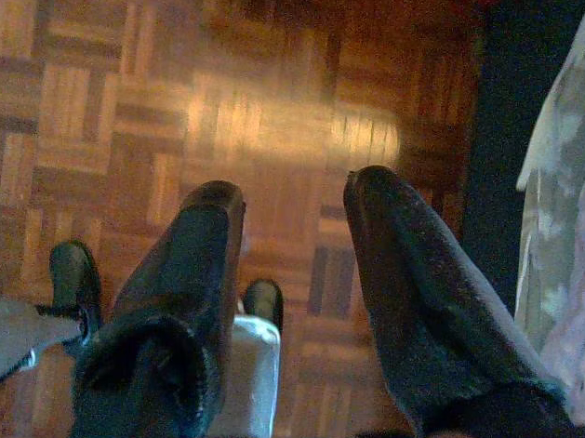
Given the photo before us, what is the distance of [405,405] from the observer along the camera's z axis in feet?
0.217

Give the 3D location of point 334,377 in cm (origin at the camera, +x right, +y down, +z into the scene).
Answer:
(7.9, 30.2, 70.6)

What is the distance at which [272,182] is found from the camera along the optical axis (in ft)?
2.156

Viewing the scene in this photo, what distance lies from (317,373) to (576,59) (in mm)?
613

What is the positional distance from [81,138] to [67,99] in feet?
0.230

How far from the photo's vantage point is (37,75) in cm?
62.1

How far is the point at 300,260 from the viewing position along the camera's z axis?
676mm

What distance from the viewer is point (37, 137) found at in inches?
24.69

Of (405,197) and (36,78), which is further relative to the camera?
(36,78)

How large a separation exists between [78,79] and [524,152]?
703mm

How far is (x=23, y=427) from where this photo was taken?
2.134 ft

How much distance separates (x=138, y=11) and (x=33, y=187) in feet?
1.153

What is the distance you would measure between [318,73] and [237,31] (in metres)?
0.158

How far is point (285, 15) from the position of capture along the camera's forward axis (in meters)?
0.643

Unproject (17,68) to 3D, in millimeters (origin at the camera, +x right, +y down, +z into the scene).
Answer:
(-464, -254, 615)

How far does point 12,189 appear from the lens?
2.063ft

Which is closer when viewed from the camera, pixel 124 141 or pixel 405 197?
pixel 405 197

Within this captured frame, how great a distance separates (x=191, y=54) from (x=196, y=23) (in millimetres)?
53

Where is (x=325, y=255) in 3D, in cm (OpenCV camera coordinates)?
(5.9, 6.7, 68.2)

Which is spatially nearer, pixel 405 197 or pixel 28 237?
pixel 405 197

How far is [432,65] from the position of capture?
0.681m
